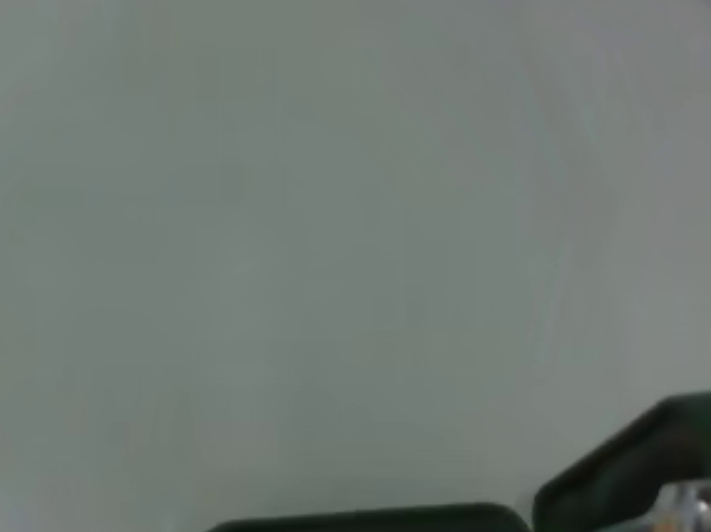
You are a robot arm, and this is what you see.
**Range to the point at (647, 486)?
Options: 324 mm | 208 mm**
208 mm

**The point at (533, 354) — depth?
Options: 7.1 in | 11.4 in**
11.4 in

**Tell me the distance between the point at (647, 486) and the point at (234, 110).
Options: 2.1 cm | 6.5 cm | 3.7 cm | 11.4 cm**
11.4 cm

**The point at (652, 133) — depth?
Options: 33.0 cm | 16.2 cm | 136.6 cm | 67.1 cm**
33.0 cm

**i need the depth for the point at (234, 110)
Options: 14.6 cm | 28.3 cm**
28.3 cm

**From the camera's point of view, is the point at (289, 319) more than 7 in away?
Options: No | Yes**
Yes

